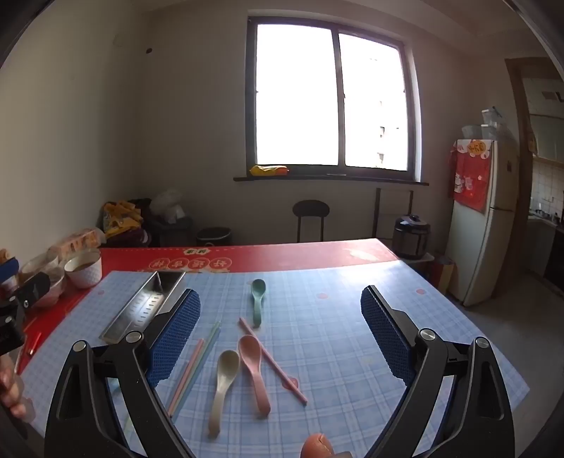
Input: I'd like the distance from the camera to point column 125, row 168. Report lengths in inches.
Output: 46.6 in from the camera.
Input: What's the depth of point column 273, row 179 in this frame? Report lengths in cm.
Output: Approximately 142.9 cm.
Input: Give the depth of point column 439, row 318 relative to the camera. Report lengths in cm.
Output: That's 35.6 cm.
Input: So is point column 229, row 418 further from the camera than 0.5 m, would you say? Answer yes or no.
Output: No
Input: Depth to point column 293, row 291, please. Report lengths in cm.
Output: Looks like 51.6 cm.
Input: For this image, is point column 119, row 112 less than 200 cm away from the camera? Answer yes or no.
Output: Yes
